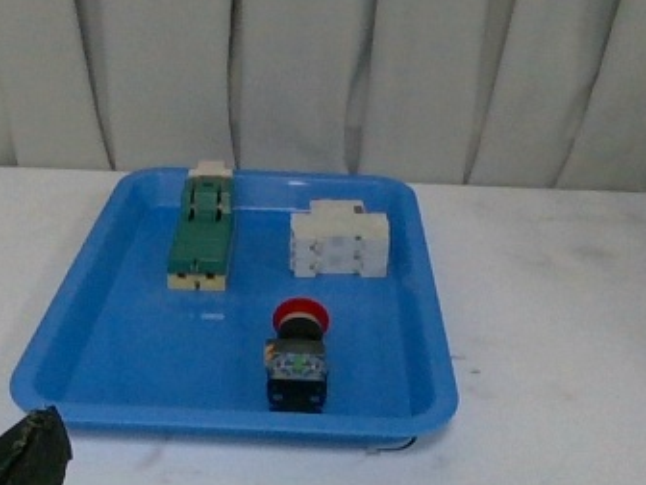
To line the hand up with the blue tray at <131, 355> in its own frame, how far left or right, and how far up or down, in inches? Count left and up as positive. 4.7, -9.8
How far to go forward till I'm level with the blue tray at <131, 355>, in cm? 34.0
